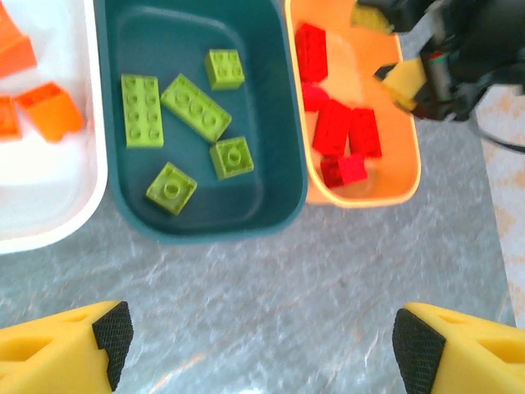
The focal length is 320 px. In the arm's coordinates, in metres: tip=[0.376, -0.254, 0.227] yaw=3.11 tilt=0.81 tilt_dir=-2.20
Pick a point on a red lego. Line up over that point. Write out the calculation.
Red lego: at (310, 37)
Going straight down, the gripper lands at: (140, 280)
Offset right in the picture ≈ 0.167 m
Offset up in the picture ≈ 0.272 m
Picture right, in the arm's axes = (cos(yaw), sin(yaw)) = (cos(3.11), sin(3.11)) = (-1.000, 0.032)
Picture up, in the arm's axes = (-sin(yaw), cos(yaw)) = (-0.032, -1.000)
Move = offset right × picture right + offset up × picture up = 0.167 × (-1.000, 0.032) + 0.272 × (-0.032, -1.000) = (-0.176, -0.267) m
New position = tip + move = (0.376, -0.254) + (-0.176, -0.267) = (0.200, -0.521) m
Length of the move = √((-0.176)² + (-0.267)²) = 0.320 m
Lined up before the move (within 0.02 m)? 0.320 ≥ 0.02, so no
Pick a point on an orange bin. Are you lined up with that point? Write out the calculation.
Orange bin: at (358, 51)
Going straight down, the gripper lands at: (140, 280)
Offset right in the picture ≈ 0.253 m
Offset up in the picture ≈ 0.287 m
Picture right, in the arm's axes = (cos(yaw), sin(yaw)) = (cos(3.11), sin(3.11)) = (-1.000, 0.032)
Picture up, in the arm's axes = (-sin(yaw), cos(yaw)) = (-0.032, -1.000)
Move = offset right × picture right + offset up × picture up = 0.253 × (-1.000, 0.032) + 0.287 × (-0.032, -1.000) = (-0.262, -0.279) m
New position = tip + move = (0.376, -0.254) + (-0.262, -0.279) = (0.114, -0.533) m
Length of the move = √((-0.262)² + (-0.279)²) = 0.383 m
Lined up (within 0.02 m)? 0.383 ≥ 0.02, so no
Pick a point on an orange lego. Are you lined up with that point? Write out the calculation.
Orange lego: at (50, 107)
Going straight down, the gripper lands at: (140, 280)
Offset right in the picture ≈ -0.077 m
Offset up in the picture ≈ 0.130 m
Picture right, in the arm's axes = (cos(yaw), sin(yaw)) = (cos(3.11), sin(3.11)) = (-1.000, 0.032)
Picture up, in the arm's axes = (-sin(yaw), cos(yaw)) = (-0.032, -1.000)
Move = offset right × picture right + offset up × picture up = -0.077 × (-1.000, 0.032) + 0.130 × (-0.032, -1.000) = (0.073, -0.132) m
New position = tip + move = (0.376, -0.254) + (0.073, -0.132) = (0.449, -0.386) m
Length of the move = √(0.073² + (-0.132)²) = 0.151 m
Lined up (within 0.02 m)? 0.151 ≥ 0.02, so no
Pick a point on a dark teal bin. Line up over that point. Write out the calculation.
Dark teal bin: at (162, 38)
Going straight down, the gripper lands at: (140, 280)
Offset right in the picture ≈ 0.006 m
Offset up in the picture ≈ 0.230 m
Picture right, in the arm's axes = (cos(yaw), sin(yaw)) = (cos(3.11), sin(3.11)) = (-1.000, 0.032)
Picture up, in the arm's axes = (-sin(yaw), cos(yaw)) = (-0.032, -1.000)
Move = offset right × picture right + offset up × picture up = 0.006 × (-1.000, 0.032) + 0.230 × (-0.032, -1.000) = (-0.013, -0.230) m
New position = tip + move = (0.376, -0.254) + (-0.013, -0.230) = (0.363, -0.484) m
Length of the move = √((-0.013)² + (-0.230)²) = 0.230 m
Lined up before the move (within 0.02 m)? 0.230 ≥ 0.02, so no
